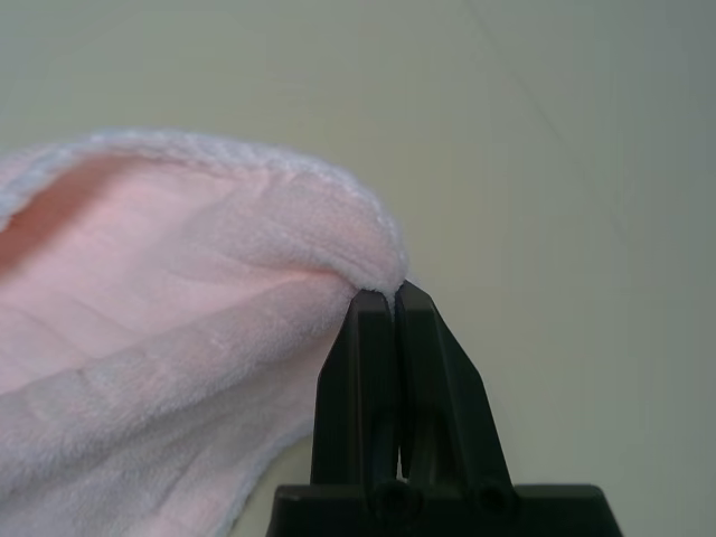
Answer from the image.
The camera is separated from pixel (354, 425) by 7.8 cm.
Measured from the camera, pixel (684, 177) is 30.1 cm away.
Between pixel (359, 99) and pixel (684, 177), the distance is 24.1 cm.
Pixel (695, 220) sits 29.5 cm from the camera.
Between pixel (519, 380) and pixel (649, 150), the one that comes first in depth is pixel (519, 380).
Measured from the camera, pixel (359, 99) is 21.9 cm away.
Pixel (516, 220) is at a depth of 24.0 cm.
